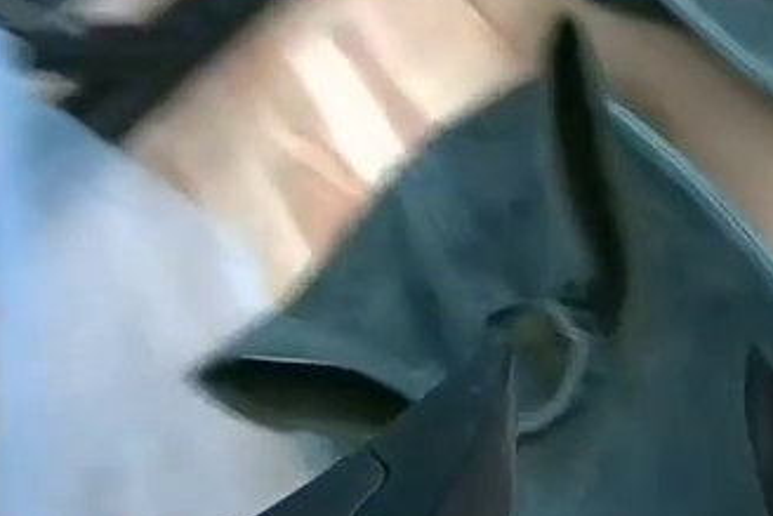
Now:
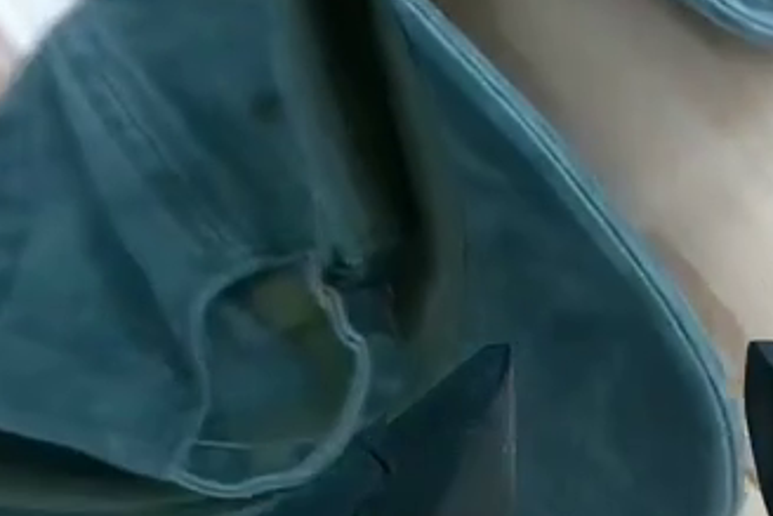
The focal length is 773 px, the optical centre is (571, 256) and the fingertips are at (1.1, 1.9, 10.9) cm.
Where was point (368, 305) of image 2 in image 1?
[586, 318]
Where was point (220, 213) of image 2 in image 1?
[490, 272]
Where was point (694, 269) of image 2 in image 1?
out of view
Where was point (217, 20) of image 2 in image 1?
[496, 159]
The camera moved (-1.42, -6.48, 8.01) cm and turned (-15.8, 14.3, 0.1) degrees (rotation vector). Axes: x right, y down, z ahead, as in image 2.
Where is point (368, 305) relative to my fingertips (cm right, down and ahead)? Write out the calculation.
Same point in image 1: (586, 318)
Lens distortion: small
Without the rotation = (586, 318) rotated by (15.8, -14.3, -0.1) degrees = (387, 100)
Disparity in y = 100 - 305 = -205 px
Pixels from centre = 100 - 256 = -156 px
Depth = (focal length * move down - pixels from centre * move ahead) / disparity = (773 * (-6.48) - (-156) * 8.01) / (-205) = (-5009.04 - (-1249.56)) / (-205) = -3759.48 / (-205) = 18.3 cm
Right of the camera = (x - centre x) * depth / focal length = (368 - 571) * 18.3 / 773 = -4.8 cm
Down from the camera = (y - centre y) * depth / focal length = (305 - 256) * 18.3 / 773 = 1.2 cm
Offset = (right, down, depth) - fingertips = (-4.8, 1.2, 18.3) - (1.1, 1.9, 10.9) = (-5.9, -0.7, 7.4) cm
Would the fingertips close on that exact spot? no
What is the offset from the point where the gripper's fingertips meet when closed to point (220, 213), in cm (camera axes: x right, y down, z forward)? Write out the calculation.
Same point in image 1: (490, 272)
Lens distortion: small
Without the rotation = (490, 272) rotated by (15.8, -14.3, -0.1) degrees = (277, 48)
Disparity in y = 48 - 213 = -165 px
Pixels from centre = 48 - 256 = -208 px
Depth = (focal length * move down - pixels from centre * move ahead) / disparity = (773 * (-6.48) - (-208) * 8.01) / (-165) = (-5009.04 - (-1666.08)) / (-165) = -3342.96 / (-165) = 20.3 cm
Right of the camera = (x - centre x) * depth / focal length = (220 - 571) * 20.3 / 773 = -9.2 cm
Down from the camera = (y - centre y) * depth / focal length = (213 - 256) * 20.3 / 773 = -1.1 cm
Offset = (right, down, depth) - fingertips = (-9.2, -1.1, 20.3) - (1.1, 1.9, 10.9) = (-10.3, -3.0, 9.4) cm
Would the fingertips close on that exact spot? no
